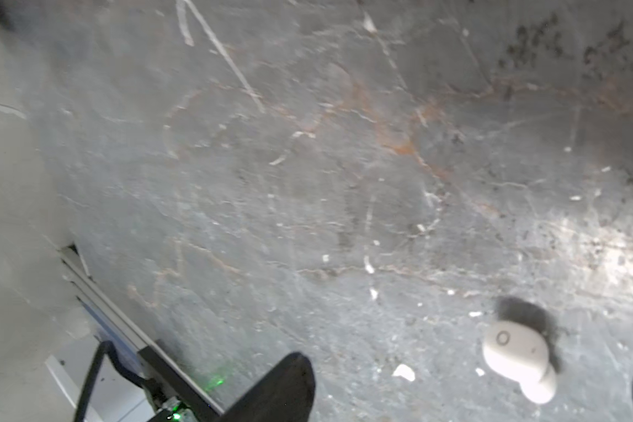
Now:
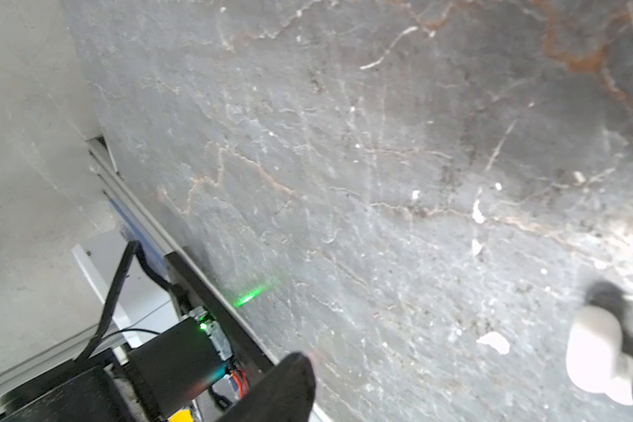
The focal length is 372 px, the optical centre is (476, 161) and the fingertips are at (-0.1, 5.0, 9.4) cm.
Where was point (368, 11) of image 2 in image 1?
[268, 122]
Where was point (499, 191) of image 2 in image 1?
[378, 246]
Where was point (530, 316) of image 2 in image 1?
[420, 344]
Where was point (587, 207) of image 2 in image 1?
[431, 249]
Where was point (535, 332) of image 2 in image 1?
[427, 357]
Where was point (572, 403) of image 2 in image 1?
[465, 413]
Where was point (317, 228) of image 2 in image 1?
[262, 300]
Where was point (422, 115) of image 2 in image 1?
[317, 195]
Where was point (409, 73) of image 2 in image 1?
[303, 164]
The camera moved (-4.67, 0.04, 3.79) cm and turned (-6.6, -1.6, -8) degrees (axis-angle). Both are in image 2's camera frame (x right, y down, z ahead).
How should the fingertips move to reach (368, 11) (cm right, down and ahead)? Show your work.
In image 1: (268, 122)
Lens distortion: small
With the camera's turn undone = (268, 122) rotated by (6.6, 1.6, 8) degrees = (287, 51)
Shift in x = 287 - 368 = -81 px
Pixels from centre = 287 - 476 = -189 px
Depth = (focal length * move right - pixels from centre * move ahead) / shift = (372 * (-4.67) - (-189) * 3.79) / (-81) = (-1737.24 - (-716.31)) / (-81) = -1020.93 / (-81) = 12.6 cm
Right of the camera: about -3.6 cm
Down from the camera: about -4.8 cm
Offset = (right, down, depth) - fingertips = (-3.6, -4.8, 12.6) - (-0.1, 5.0, 9.4) = (-3.5, -9.8, 3.2) cm
Between the fingers? no
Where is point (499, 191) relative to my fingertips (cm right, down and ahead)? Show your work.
In image 1: (378, 246)
Lens distortion: small
With the camera's turn undone = (378, 246) rotated by (6.6, 1.6, 8) degrees = (383, 188)
Shift in x = 383 - 499 = -116 px
Pixels from centre = 383 - 476 = -93 px
Depth = (focal length * move right - pixels from centre * move ahead) / shift = (372 * (-4.67) - (-93) * 3.79) / (-116) = (-1737.24 - (-352.47)) / (-116) = -1384.77 / (-116) = 11.9 cm
Right of the camera = (x - centre x) * depth / focal length = (499 - 476) * 11.9 / 372 = 0.7 cm
Down from the camera = (y - centre y) * depth / focal length = (191 - 161) * 11.9 / 372 = 1.0 cm
Offset = (right, down, depth) - fingertips = (0.7, 1.0, 11.9) - (-0.1, 5.0, 9.4) = (0.8, -4.0, 2.5) cm
Between the fingers? no
